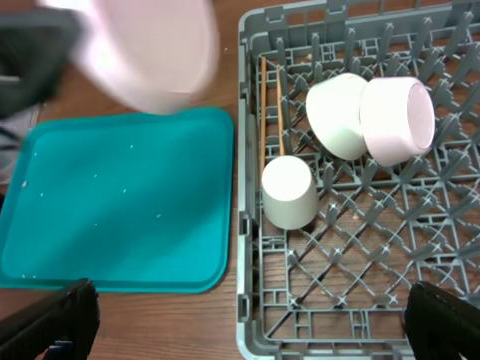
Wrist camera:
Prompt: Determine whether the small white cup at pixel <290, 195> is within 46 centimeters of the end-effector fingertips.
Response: yes

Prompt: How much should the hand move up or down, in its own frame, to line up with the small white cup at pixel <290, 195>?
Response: down: 9.5 centimeters

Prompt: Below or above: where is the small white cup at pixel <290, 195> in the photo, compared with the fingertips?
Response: above

